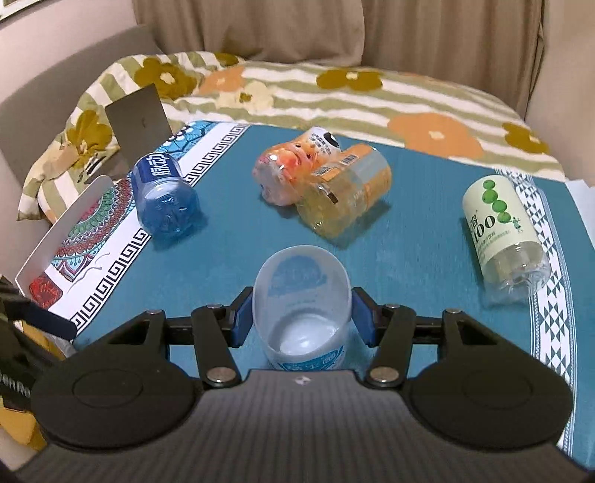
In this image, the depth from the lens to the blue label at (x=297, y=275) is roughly 14.5 centimetres.
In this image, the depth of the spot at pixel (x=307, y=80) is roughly 99.5 centimetres.
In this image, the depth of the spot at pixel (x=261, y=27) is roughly 119.9 centimetres.
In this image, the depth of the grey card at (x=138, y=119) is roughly 66.4 centimetres.
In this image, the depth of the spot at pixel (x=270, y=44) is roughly 126.4 centimetres.
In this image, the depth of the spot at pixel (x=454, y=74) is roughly 107.7 centimetres.
